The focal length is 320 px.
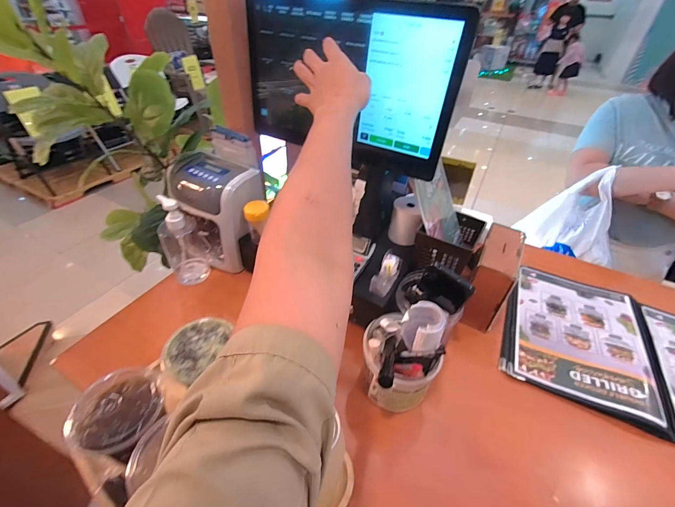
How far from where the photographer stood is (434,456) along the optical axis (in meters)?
0.46

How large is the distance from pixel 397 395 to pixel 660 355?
0.54m

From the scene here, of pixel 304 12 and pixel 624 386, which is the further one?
pixel 624 386

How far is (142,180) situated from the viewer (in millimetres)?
883

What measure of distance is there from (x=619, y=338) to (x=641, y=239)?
0.55 metres

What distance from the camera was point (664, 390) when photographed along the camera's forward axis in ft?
1.82

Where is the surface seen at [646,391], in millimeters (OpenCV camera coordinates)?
(514, 229, 543)

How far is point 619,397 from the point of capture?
530 mm

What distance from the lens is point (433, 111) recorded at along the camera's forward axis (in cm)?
47.1

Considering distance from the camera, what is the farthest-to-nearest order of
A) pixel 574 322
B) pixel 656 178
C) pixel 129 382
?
1. pixel 656 178
2. pixel 574 322
3. pixel 129 382

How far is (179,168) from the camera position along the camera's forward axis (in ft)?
2.21

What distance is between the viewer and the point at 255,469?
0.420 ft

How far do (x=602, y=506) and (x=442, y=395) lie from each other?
22.6 cm

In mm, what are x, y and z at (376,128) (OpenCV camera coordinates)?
(64, -211, 527)

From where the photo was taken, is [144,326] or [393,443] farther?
[144,326]

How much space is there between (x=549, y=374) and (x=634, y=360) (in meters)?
0.17

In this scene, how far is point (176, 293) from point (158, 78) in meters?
0.45

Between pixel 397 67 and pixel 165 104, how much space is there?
48.7 cm

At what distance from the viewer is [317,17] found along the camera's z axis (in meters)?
0.48

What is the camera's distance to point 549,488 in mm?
446

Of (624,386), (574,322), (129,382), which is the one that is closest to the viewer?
(129,382)

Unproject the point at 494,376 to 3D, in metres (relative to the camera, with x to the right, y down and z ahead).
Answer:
(0.271, 0.211, 0.558)

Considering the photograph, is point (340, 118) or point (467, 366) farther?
point (467, 366)
